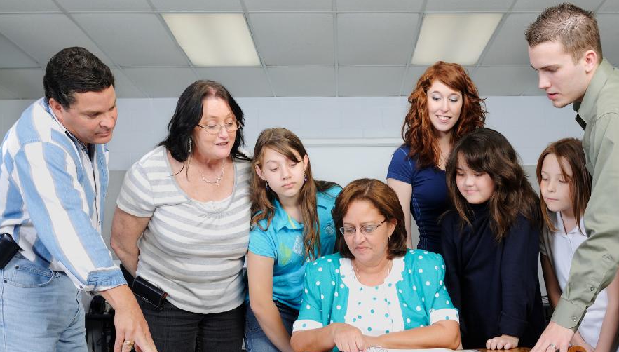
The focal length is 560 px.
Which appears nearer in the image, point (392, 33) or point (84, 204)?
point (84, 204)

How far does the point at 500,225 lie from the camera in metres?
1.71

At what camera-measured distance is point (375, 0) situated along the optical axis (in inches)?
141

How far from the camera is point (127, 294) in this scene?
126 cm

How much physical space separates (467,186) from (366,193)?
0.34m

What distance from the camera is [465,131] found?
195cm

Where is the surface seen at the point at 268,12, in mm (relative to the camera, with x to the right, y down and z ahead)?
(-273, -1099, 3745)

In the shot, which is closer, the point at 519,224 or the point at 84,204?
the point at 84,204

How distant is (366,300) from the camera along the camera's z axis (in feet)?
5.30

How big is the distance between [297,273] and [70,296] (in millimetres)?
692

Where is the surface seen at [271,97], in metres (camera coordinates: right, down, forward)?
(-0.39, -0.81, 5.70)

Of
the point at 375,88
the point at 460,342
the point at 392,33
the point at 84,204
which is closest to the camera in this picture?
the point at 84,204

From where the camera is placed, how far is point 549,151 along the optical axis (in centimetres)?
182

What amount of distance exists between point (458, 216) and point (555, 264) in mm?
367

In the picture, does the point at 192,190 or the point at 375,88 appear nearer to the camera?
the point at 192,190

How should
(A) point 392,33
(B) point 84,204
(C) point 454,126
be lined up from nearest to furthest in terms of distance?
1. (B) point 84,204
2. (C) point 454,126
3. (A) point 392,33

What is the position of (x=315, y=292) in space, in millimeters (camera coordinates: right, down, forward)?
(16, 341, 1645)

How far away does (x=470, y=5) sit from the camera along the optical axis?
367cm

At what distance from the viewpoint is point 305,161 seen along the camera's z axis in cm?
188

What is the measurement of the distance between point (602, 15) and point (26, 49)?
4.25 metres

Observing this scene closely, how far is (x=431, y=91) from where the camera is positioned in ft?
6.30

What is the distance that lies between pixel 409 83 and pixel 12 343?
14.4 feet

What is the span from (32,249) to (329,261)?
0.83m
